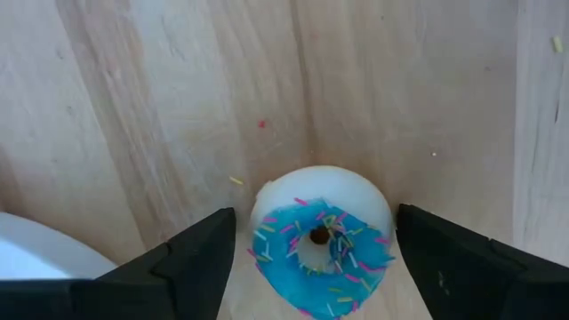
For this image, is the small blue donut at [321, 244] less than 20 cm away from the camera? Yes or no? yes
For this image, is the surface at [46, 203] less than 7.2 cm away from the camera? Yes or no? no
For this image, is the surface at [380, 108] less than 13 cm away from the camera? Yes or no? yes
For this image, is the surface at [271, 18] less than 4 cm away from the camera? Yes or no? no
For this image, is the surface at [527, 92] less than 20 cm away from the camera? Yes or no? yes
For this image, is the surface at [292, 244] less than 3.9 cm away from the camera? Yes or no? no
